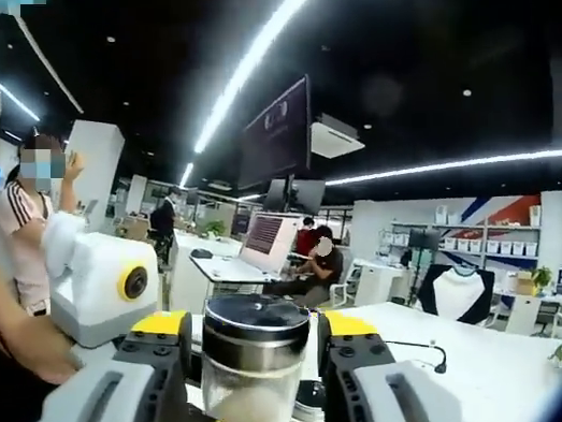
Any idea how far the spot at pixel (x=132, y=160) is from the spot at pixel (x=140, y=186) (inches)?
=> It's about 28.5 in.
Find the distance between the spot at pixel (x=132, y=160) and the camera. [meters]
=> 4.773 m.
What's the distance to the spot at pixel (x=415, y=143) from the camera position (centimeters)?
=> The spot at pixel (x=415, y=143) sits about 297.9 cm away.
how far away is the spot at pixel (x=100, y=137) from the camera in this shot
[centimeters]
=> 343.8 cm or so.
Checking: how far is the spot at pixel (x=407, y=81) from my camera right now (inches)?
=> Looks like 71.8 in.
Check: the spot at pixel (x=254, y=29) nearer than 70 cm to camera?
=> no
